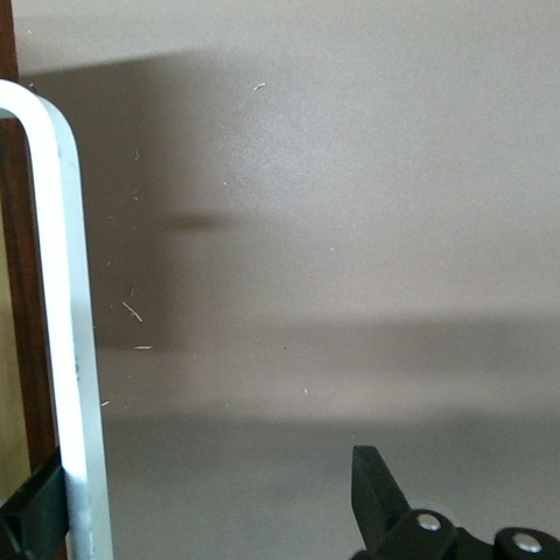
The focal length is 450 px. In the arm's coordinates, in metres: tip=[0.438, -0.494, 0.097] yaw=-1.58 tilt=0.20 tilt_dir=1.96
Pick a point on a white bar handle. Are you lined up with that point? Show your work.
White bar handle: pixel (70, 338)
Where the gripper would land: (264, 360)
Gap right in the picture ≈ -0.030 m
Gap up in the picture ≈ 0.055 m
Picture right, in the arm's axes = (cos(yaw), sin(yaw)) = (cos(-1.58), sin(-1.58)) = (-0.009, -1.000)
Picture up, in the arm's axes = (-sin(yaw), cos(yaw)) = (1.000, -0.009)
Move = gap right · picture right + gap up · picture up = -0.030 · (-0.009, -1.000) + 0.055 · (1.000, -0.009) = (0.055, 0.030) m
New position = tip + move = (0.438, -0.494) + (0.055, 0.030) = (0.493, -0.464) m
Distance to move = √(0.055² + 0.030²) = 0.063 m
Lined up (within 0.02 m)? 0.063 ≥ 0.02, so no
